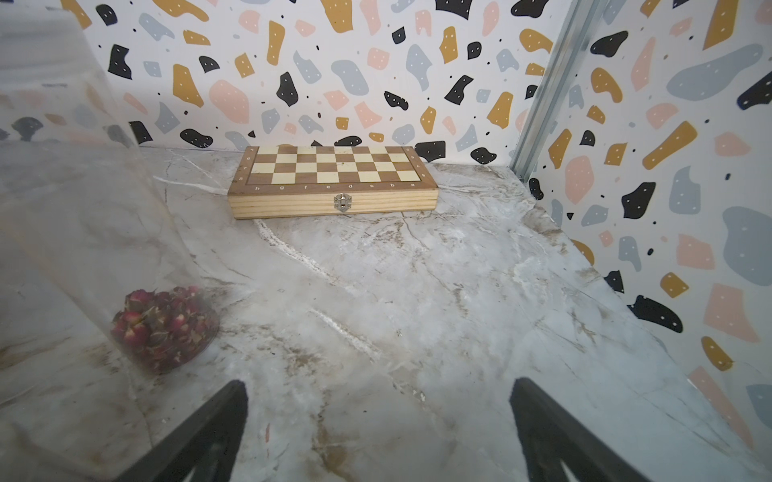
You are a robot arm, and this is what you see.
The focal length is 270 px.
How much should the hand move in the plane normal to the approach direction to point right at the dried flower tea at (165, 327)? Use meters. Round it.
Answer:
0.13 meters to the left; 0.03 meters down
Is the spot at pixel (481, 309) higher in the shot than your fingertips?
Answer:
yes
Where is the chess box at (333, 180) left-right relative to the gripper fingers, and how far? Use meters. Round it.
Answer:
0.06 meters to the left
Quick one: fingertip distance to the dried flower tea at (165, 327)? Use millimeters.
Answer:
149 millimeters
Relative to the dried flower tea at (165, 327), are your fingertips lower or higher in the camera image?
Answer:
lower
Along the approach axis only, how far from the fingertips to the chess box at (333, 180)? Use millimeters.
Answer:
257 millimeters
